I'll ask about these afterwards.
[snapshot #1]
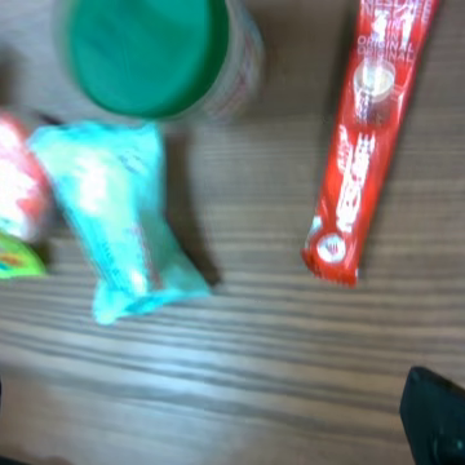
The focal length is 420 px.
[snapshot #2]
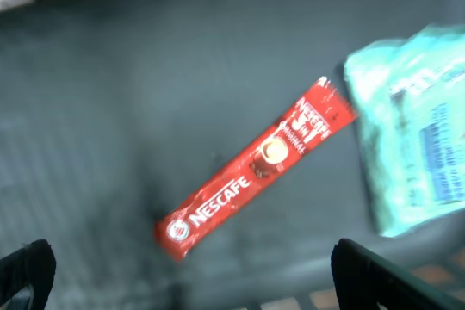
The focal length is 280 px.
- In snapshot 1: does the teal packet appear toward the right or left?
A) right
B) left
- B
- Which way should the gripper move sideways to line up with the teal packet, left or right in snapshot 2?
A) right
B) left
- A
